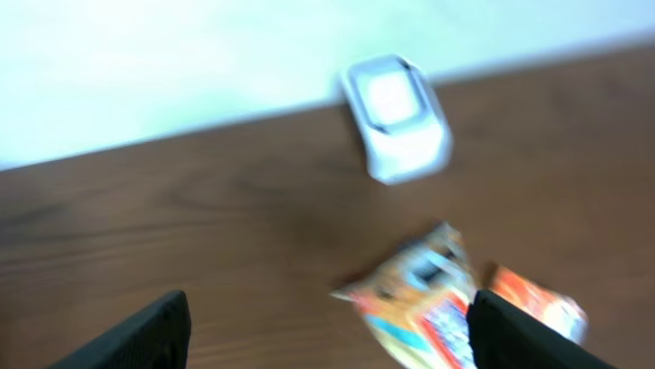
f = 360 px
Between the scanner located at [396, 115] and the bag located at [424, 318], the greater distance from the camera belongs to the scanner.
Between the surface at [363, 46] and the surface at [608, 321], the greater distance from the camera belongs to the surface at [363, 46].
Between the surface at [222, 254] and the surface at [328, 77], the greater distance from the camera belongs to the surface at [328, 77].
